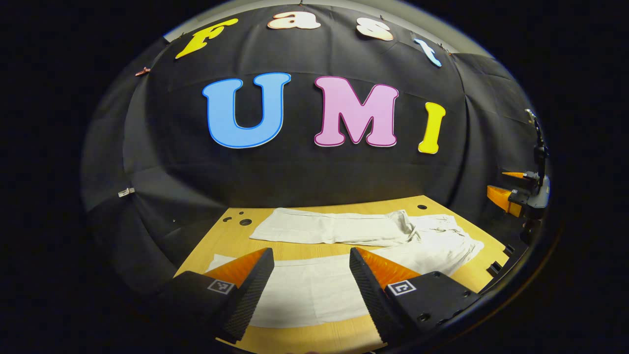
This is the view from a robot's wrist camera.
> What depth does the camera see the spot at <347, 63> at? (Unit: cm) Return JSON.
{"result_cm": 43.3}
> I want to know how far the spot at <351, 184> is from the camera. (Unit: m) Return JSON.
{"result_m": 0.661}
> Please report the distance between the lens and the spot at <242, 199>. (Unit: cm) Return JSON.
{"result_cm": 67.0}
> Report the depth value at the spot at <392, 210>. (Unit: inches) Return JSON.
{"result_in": 24.9}
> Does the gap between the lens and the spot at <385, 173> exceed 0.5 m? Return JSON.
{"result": true}
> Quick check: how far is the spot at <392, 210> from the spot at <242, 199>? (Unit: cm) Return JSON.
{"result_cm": 68.6}
